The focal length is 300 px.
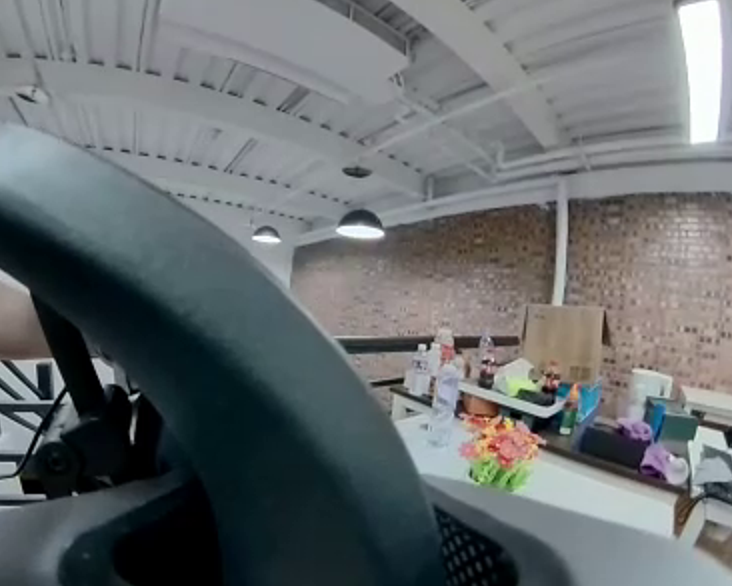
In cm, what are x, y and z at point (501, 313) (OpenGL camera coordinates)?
(152.9, -20.3, -335.2)

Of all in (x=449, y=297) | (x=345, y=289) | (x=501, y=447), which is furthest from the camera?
(x=345, y=289)

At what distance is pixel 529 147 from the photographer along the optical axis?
306.0 centimetres

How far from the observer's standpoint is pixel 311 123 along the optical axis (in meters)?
2.987

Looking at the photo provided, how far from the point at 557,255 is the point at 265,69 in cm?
294.7

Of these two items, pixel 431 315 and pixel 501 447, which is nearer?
pixel 501 447

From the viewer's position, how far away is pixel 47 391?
2.112 metres

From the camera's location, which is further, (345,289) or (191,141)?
(345,289)

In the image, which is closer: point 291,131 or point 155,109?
point 155,109

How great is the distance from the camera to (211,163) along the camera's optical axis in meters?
3.876

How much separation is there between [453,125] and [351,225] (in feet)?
4.589

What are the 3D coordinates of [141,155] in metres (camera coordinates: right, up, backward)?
(-3.014, 2.029, -3.356)

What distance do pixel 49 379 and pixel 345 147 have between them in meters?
4.266

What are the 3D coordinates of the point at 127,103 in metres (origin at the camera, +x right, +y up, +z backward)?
(-1.921, 1.695, -1.887)

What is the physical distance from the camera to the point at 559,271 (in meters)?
2.783

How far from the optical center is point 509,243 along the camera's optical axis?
133.19 inches

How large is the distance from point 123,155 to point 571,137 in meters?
5.352

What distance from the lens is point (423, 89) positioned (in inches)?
94.57

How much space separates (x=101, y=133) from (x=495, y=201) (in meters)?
4.761

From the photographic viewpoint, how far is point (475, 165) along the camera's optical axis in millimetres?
3092

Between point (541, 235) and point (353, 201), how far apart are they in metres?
3.320

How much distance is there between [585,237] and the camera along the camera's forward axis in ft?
8.933

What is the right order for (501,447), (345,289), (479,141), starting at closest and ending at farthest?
(501,447), (479,141), (345,289)
